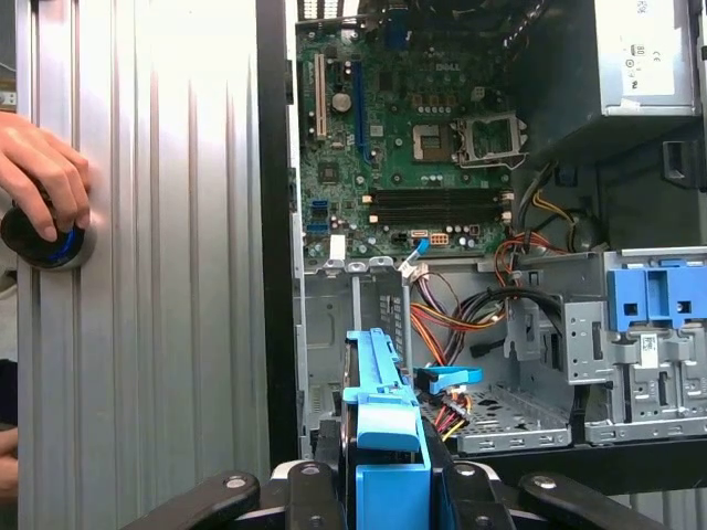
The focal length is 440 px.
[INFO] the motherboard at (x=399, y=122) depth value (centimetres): 46.1
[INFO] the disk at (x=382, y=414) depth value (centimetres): 12.5
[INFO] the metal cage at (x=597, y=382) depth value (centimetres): 31.9
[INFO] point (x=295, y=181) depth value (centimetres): 29.7
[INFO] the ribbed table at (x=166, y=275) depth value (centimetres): 45.6
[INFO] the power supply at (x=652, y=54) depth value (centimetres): 33.7
